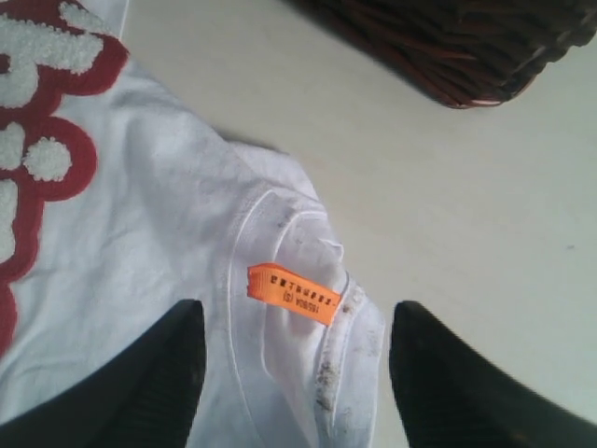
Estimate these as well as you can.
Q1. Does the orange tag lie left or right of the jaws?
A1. left

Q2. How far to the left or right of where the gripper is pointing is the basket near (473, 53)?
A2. 3.2 inches right

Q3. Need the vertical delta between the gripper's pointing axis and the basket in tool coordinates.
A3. 2.6 inches up

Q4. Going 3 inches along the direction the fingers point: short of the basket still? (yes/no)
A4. yes

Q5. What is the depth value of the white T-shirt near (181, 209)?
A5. about 9.7 inches

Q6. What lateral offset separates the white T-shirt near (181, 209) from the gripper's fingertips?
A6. 2.4 inches left

